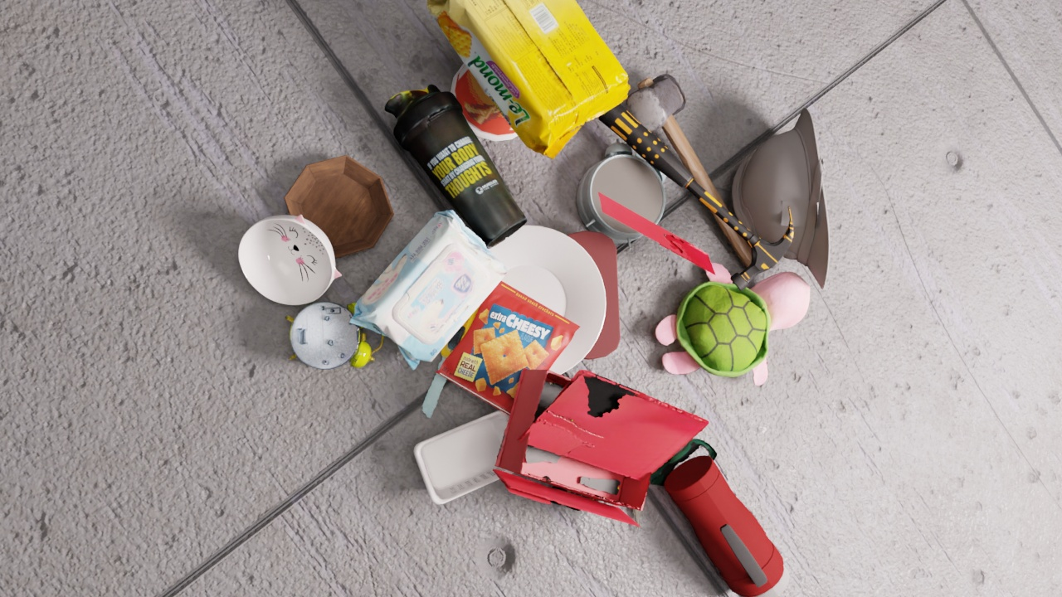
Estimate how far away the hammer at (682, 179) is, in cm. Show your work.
Edge pixels: (624, 102), (763, 272)
Actual span across the view ~ 29.9 cm
Span in pixels = sqrt((763 - 624)**2 + (272 - 102)**2) = 220 px
Focal length ~ 760 px
Distance from the camera = focal length * actual span / span in pixels = 760 * 29.9 / 220 = 103.3 cm
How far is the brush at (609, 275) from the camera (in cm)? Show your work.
Edge pixels: (590, 231), (606, 356)
Actual span across the view ~ 17.3 cm
Span in pixels = sqrt((606 - 590)**2 + (356 - 231)**2) = 126 px
Distance from the camera = focal length * actual span / span in pixels = 760 * 17.3 / 126 = 104.3 cm
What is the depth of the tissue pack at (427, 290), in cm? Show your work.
Edge pixels: (455, 212), (355, 325)
Actual span across the view ~ 18.6 cm
Span in pixels = sqrt((455 - 355)**2 + (325 - 212)**2) = 151 px
Distance from the camera = focal length * actual span / span in pixels = 760 * 18.6 / 151 = 93.6 cm
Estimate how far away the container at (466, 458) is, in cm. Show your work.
Edge pixels: (414, 456), (508, 417)
Actual span across the view ~ 13.0 cm
Span in pixels = sqrt((508 - 414)**2 + (456 - 417)**2) = 102 px
Distance from the camera = focal length * actual span / span in pixels = 760 * 13.0 / 102 = 96.9 cm
